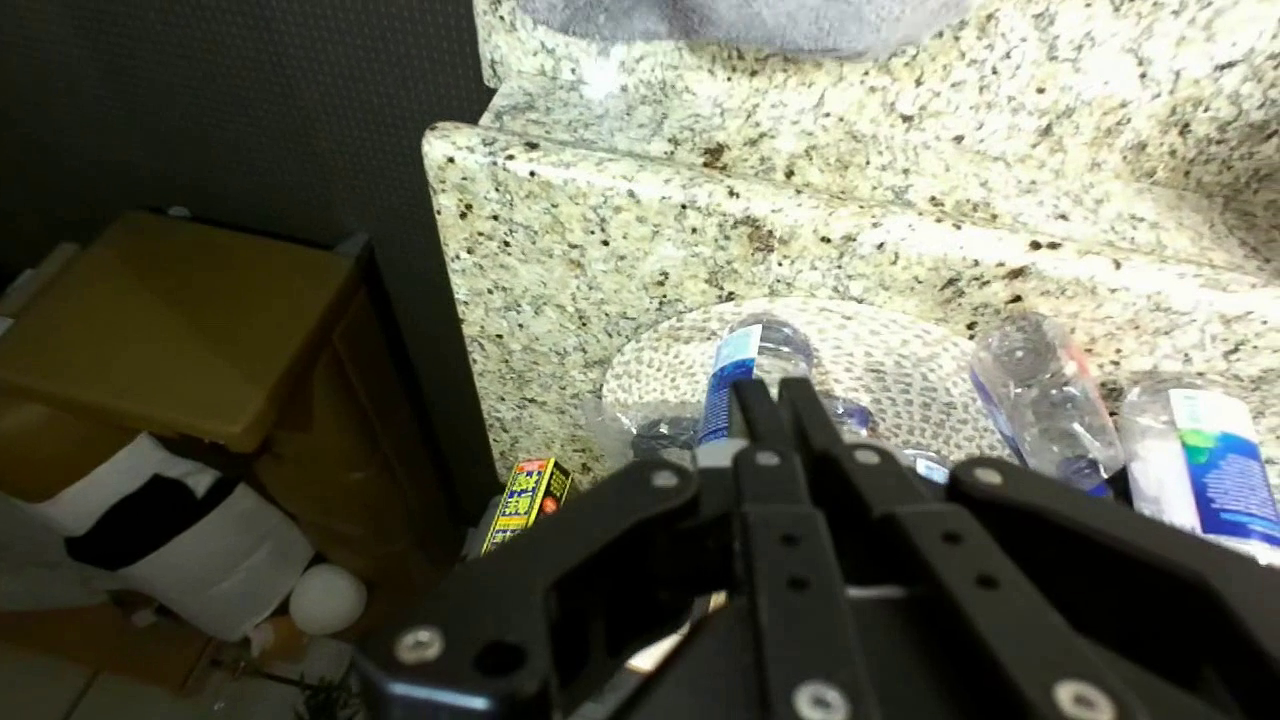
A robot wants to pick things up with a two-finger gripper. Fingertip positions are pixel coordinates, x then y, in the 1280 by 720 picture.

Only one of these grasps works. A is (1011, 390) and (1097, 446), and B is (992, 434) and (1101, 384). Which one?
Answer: B

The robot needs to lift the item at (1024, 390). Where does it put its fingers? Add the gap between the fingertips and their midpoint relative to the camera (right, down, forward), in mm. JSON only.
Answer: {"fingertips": [[990, 427], [1117, 397]], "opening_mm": 80, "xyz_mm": [272, 35, 491]}

